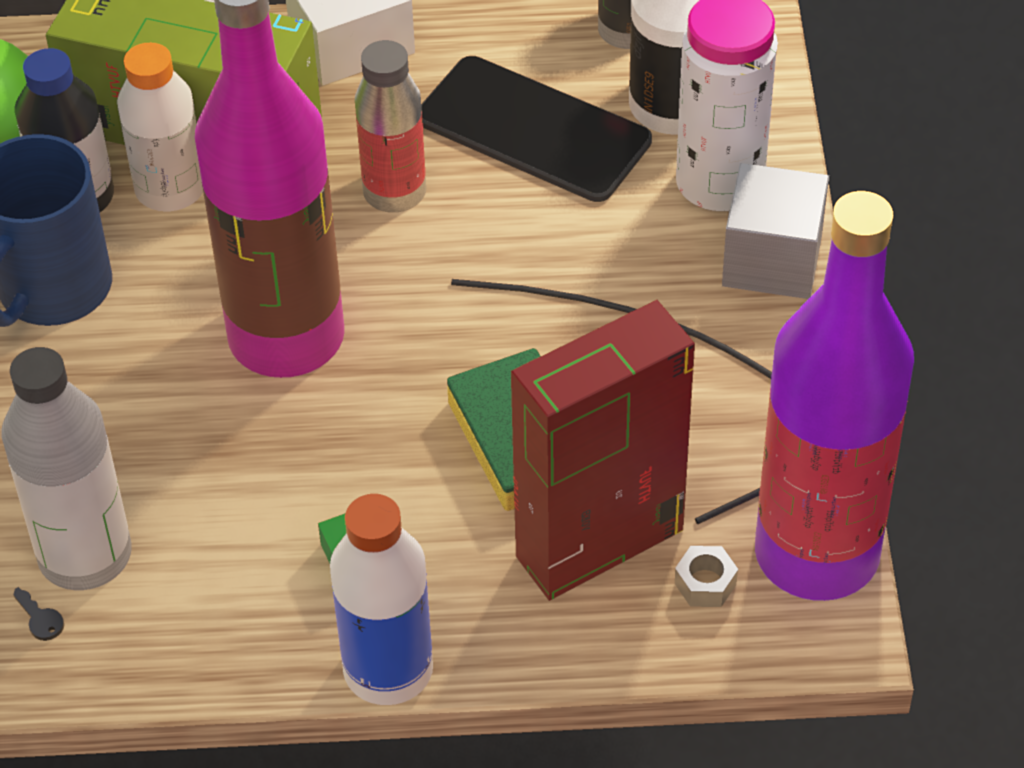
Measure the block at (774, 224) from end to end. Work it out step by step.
Real size ≈ 8.1 cm
Edges: (765, 292), (783, 169)
Size in the image = √((783 - 765)² + (292 - 169)²) = 124 px
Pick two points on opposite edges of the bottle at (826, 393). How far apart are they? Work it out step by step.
Real size ≈ 7.4 cm
Edges: (771, 384), (905, 407)
Size in the image = √((905 - 771)² + (407 - 384)²) = 136 px
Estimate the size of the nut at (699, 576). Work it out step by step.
Real size ≈ 3.6 cm
Edges: (675, 576), (736, 576)
Size in the image = 736 - 675 = 61 px
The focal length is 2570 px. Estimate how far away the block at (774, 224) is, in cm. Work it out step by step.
Distance = focal length × real size / size in the image = 2570 × 8.1 / 124 = 167.9 cm
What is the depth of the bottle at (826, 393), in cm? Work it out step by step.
Distance = focal length × real size / size in the image = 2570 × 7.4 / 136 = 139.8 cm
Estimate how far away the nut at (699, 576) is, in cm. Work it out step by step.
Distance = focal length × real size / size in the image = 2570 × 3.6 / 61 = 151.7 cm
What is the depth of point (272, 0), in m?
1.98
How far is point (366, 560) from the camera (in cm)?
139.0
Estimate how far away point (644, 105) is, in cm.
175.4
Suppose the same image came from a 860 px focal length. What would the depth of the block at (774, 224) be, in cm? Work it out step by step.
Distance = focal length × real size / size in the image = 860 × 8.1 / 124 = 56.2 cm
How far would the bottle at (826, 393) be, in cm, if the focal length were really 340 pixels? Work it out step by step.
Distance = focal length × real size / size in the image = 340 × 7.4 / 136 = 18.5 cm
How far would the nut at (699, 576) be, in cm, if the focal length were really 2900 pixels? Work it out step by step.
Distance = focal length × real size / size in the image = 2900 × 3.6 / 61 = 171.1 cm
